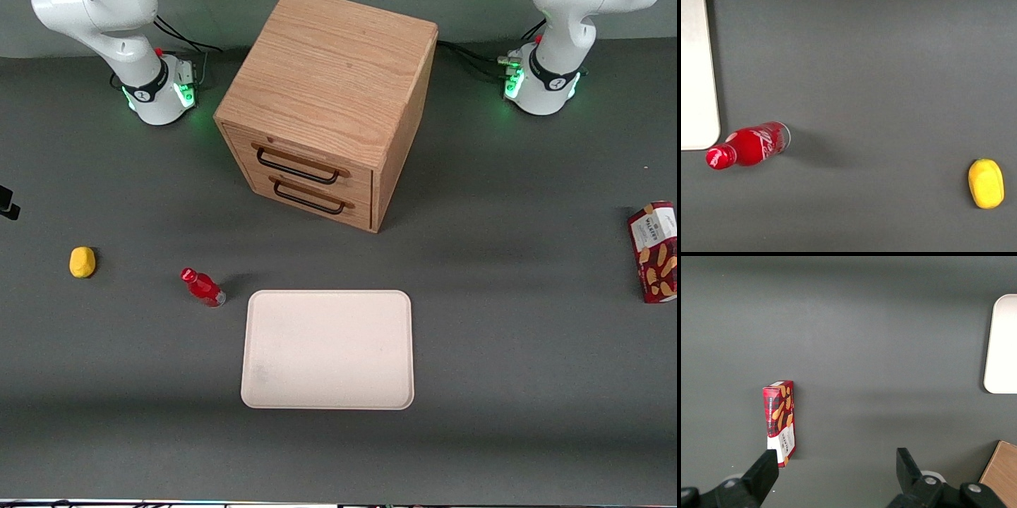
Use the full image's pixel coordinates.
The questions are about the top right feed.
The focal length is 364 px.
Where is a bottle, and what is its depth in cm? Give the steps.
Pixel: (749, 146)
Edge pixels: (740, 129), (756, 164)
Apparent size = sqrt((756 - 740)**2 + (164 - 129)**2) = 38 px
Actual size ~ 5.0 cm
Distance from the camera = focal length * actual size / apparent size = 364 * 5.0 / 38 = 47.9 cm
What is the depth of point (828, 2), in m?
0.552
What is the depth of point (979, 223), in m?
0.603
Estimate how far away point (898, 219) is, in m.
0.606
